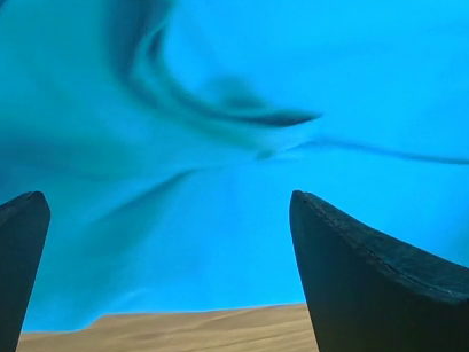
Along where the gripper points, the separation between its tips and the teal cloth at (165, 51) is 8 centimetres.
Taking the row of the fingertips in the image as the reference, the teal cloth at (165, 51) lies above it.
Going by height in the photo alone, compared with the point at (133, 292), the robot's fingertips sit higher.
